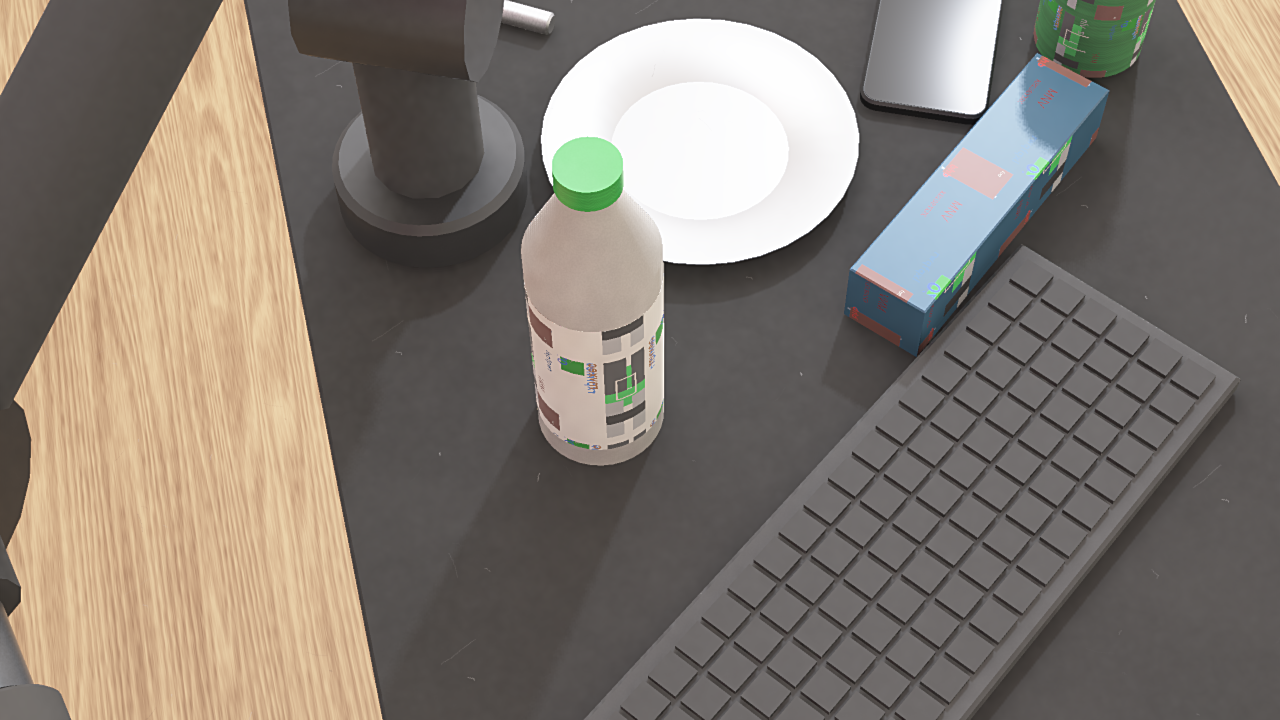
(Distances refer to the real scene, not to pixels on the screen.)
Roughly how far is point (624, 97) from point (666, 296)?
0.132m

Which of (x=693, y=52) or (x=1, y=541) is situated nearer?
(x=1, y=541)

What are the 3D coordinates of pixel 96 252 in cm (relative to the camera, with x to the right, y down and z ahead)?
(-53.6, -10.6, 194.0)

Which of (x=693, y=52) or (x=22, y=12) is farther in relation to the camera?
(x=22, y=12)

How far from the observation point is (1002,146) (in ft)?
3.336

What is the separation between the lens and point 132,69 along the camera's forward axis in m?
0.761

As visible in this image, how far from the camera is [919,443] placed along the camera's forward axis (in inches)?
37.25

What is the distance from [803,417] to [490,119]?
0.760 feet

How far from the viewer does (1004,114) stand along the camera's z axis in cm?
102.9

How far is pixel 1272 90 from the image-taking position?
2.036m

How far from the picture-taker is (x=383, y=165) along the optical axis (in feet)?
3.275

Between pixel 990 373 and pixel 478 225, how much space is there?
269 mm

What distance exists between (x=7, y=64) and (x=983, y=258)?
1392 mm

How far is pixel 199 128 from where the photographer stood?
2026 mm

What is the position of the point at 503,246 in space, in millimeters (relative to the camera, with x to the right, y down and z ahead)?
(-72, -60, 1036)

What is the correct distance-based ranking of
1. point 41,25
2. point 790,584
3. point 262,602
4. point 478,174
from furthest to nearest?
point 262,602
point 478,174
point 790,584
point 41,25

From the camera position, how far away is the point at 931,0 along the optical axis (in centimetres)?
111.7
